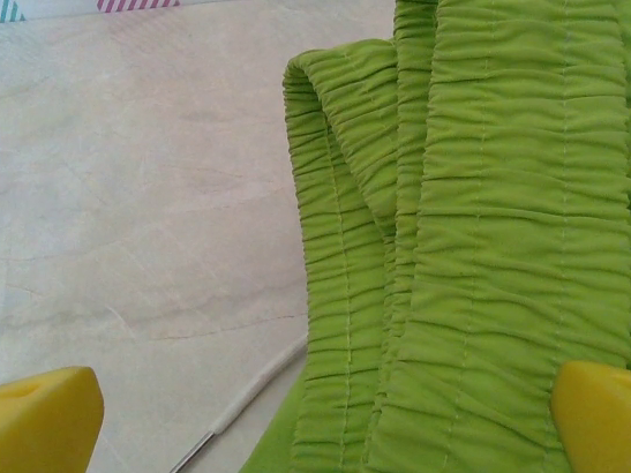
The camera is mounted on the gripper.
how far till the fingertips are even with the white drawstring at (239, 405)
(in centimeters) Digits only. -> 5.5
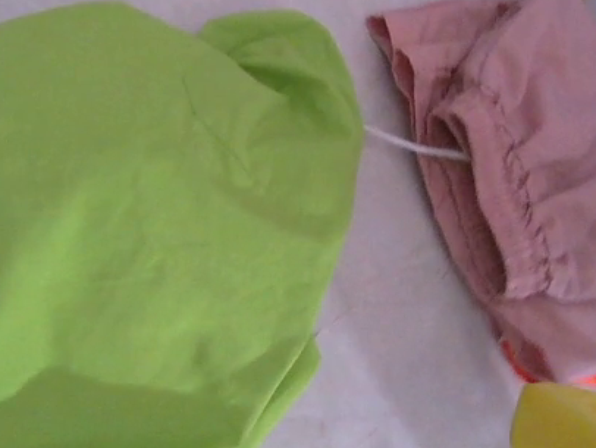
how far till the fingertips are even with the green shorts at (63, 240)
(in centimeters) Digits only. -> 17.6
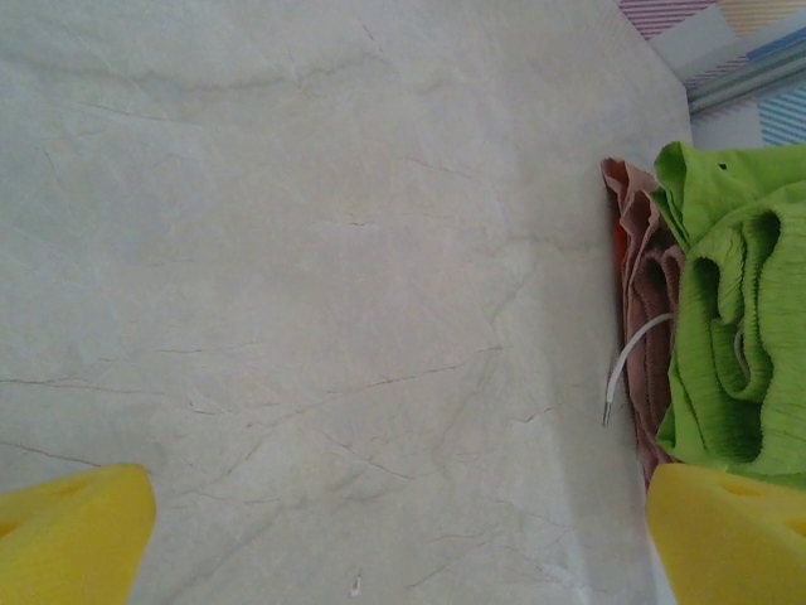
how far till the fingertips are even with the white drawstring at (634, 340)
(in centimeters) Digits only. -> 28.8
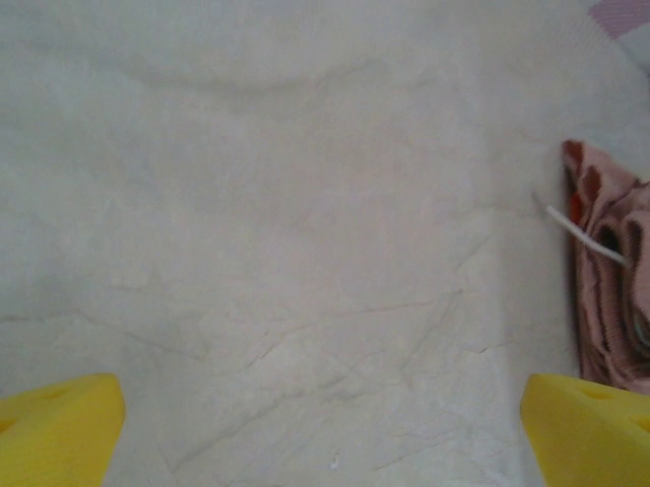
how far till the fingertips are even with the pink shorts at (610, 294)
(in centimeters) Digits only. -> 25.6
